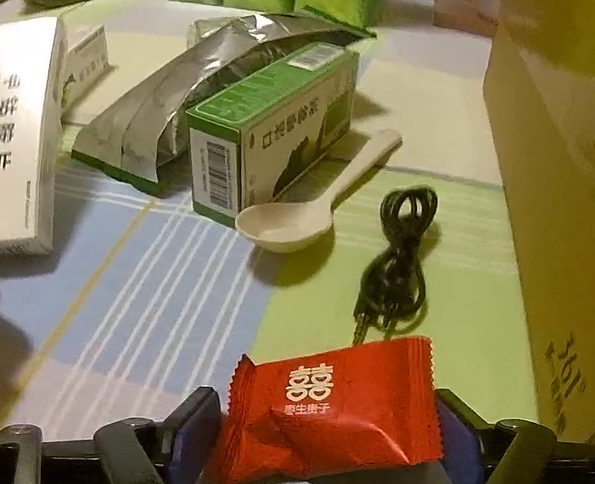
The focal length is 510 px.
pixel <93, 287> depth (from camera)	8.2 inches
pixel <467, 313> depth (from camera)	8.2 inches
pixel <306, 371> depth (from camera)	5.3 inches
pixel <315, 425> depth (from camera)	4.8 inches
